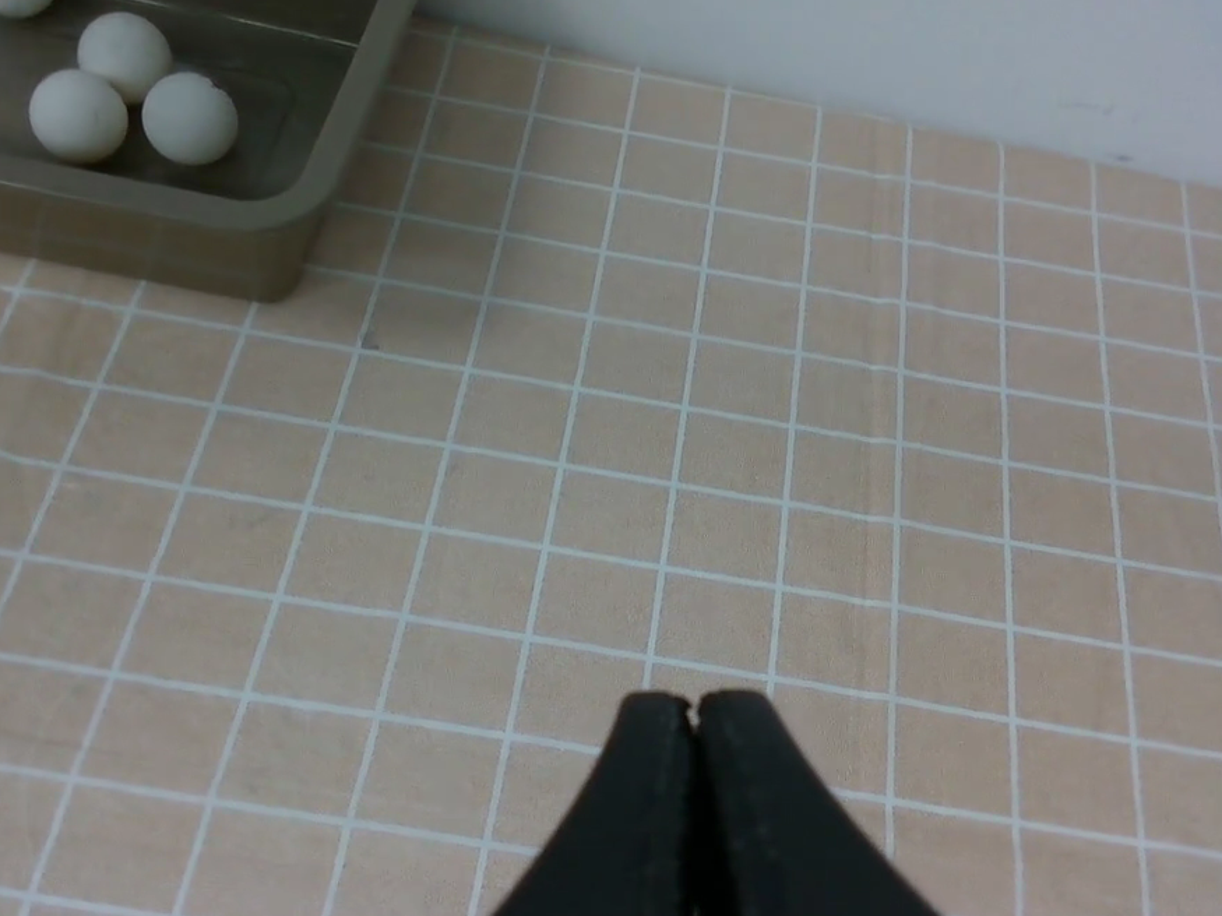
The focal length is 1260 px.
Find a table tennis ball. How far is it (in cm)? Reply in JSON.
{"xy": [186, 115], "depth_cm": 55.5}
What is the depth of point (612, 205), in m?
0.60
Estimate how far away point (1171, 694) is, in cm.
50.6
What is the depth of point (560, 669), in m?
0.48
